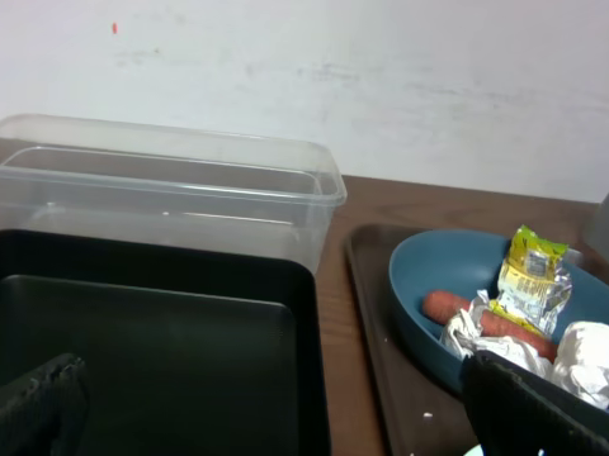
Need the closer of the surface at (244, 426) and the surface at (463, 303) to the camera. Return JSON.
=> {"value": "surface at (244, 426)"}
Need the closer of the surface at (320, 380) and the surface at (213, 157) to the camera. Return JSON.
=> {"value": "surface at (320, 380)"}
Need the closer of the surface at (78, 85) and the surface at (558, 247) to the camera. Return JSON.
=> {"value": "surface at (558, 247)"}
what depth is the surface at (283, 261) at
In mm, please. Return JSON.
=> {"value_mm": 338}
Calculate the distance from the surface at (558, 247) to the surface at (244, 426). In mm, please. Return JSON.
=> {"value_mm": 310}
